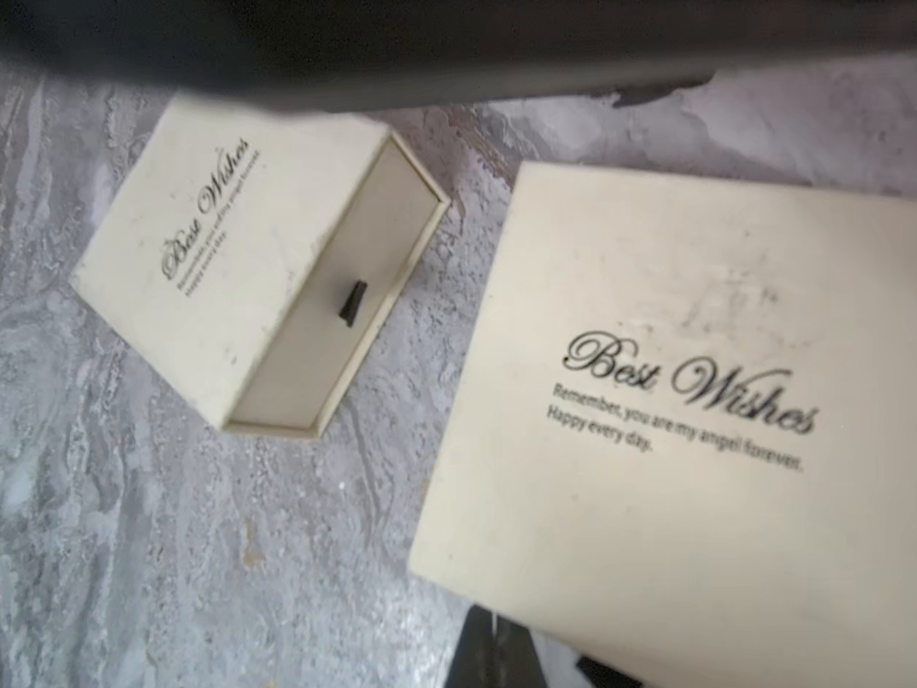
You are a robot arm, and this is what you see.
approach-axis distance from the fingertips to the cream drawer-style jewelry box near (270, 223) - 6 centimetres
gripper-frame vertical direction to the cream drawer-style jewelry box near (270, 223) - up
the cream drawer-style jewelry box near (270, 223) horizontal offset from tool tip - left: 6 centimetres
